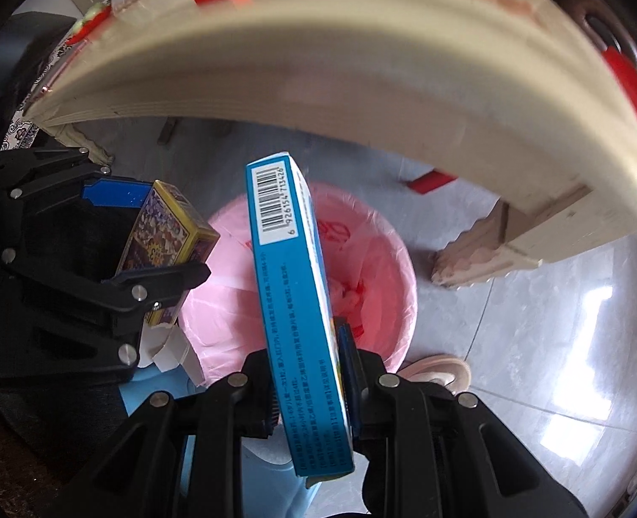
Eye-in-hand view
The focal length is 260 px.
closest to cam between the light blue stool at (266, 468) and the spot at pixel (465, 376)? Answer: The light blue stool at (266, 468), it seems.
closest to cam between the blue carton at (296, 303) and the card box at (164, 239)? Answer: The blue carton, it seems.
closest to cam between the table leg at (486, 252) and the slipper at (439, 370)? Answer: The table leg, it seems.
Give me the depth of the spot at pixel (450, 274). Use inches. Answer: Around 15.7 inches.
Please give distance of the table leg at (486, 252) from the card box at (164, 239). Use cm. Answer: Roughly 31.8 centimeters in a straight line.
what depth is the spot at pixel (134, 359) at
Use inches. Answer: Roughly 2.7 inches.
